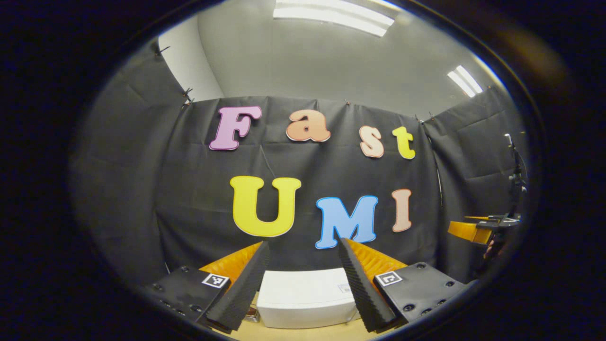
Input: Let me know the depth of the spot at (280, 66).
Output: 1660 millimeters
Input: Measure the straight-line distance from the spot at (432, 154) to the spot at (381, 89).
Output: 1701 millimeters
Input: What's the camera depth reading for the spot at (432, 154)?
Output: 926 millimeters
Input: The spot at (327, 245) is how far from the camera?
Output: 696 millimeters
Input: What's the camera's distance to the spot at (347, 106)?
Output: 994 millimeters
Input: From where the camera sits, does the spot at (381, 89) lie nearer than the spot at (329, 115)? (yes/no)
Output: No
Input: From the camera, how far is the spot at (355, 186)?
Output: 809 millimeters
